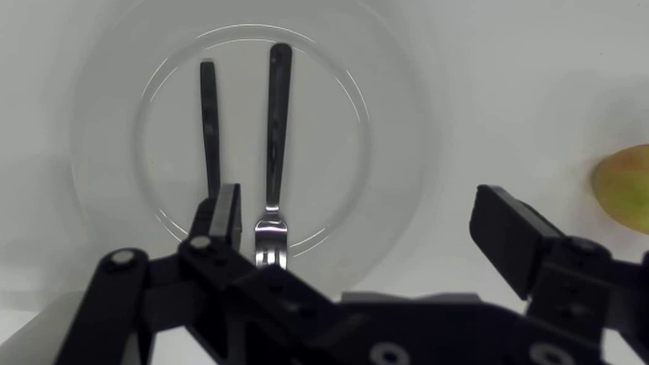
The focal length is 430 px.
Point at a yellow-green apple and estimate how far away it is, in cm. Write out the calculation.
Position in the image: (639, 192)
Edge pixels: (631, 147), (631, 229)
Span in pixels = 229 - 147 = 82 px
Real span: about 6.1 cm
Depth = focal length * real span / span in pixels = 430 * 6.1 / 82 = 32.0 cm
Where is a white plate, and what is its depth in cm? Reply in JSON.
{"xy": [245, 123], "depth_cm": 31.7}
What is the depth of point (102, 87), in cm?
30.8
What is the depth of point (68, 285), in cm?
34.0
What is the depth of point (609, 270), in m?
0.108
